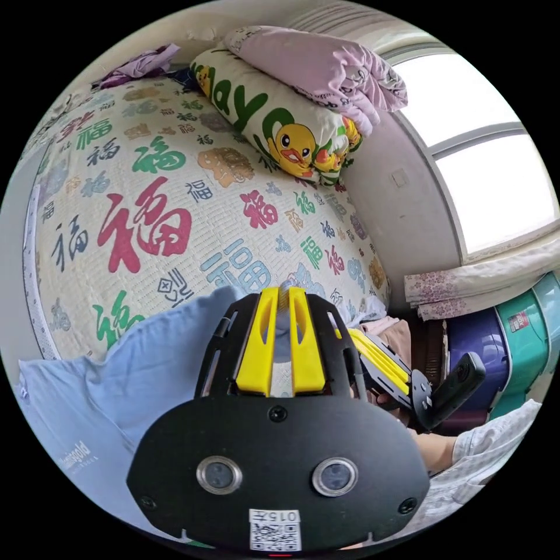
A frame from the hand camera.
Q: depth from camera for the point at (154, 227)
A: 30.3 centimetres
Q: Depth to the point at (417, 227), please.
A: 89.0 centimetres
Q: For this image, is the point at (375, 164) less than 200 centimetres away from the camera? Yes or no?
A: Yes
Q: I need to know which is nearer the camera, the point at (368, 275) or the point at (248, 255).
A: The point at (248, 255)
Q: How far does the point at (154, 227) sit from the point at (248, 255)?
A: 26.2 centimetres
